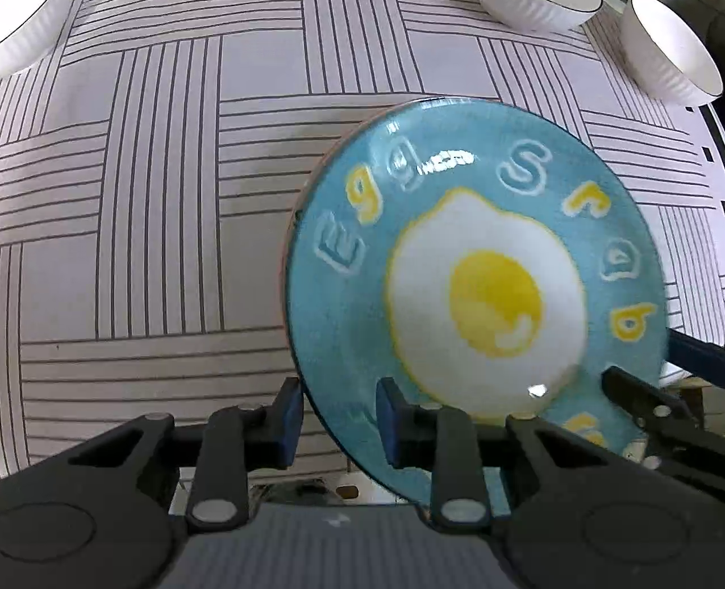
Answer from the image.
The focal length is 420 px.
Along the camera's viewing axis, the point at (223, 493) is 6.4 cm out.
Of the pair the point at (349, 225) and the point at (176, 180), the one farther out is the point at (176, 180).
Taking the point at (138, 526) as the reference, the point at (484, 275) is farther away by 15.7 cm.
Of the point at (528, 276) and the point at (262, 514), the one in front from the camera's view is the point at (262, 514).
